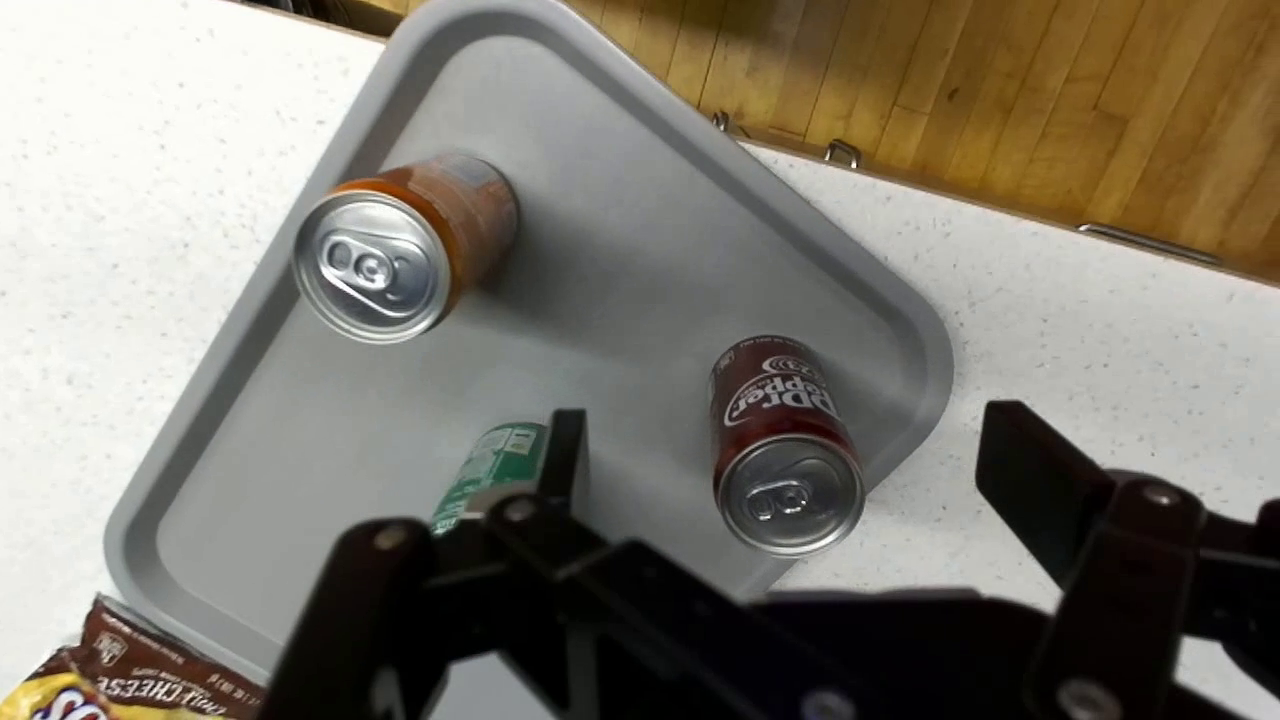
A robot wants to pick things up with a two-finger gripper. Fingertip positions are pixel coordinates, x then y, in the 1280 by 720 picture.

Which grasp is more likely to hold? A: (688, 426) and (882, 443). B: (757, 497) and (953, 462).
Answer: A

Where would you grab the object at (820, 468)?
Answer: [[690, 476], [876, 433]]

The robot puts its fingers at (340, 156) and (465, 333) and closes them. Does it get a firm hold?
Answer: Yes

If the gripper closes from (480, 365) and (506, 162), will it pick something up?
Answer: No

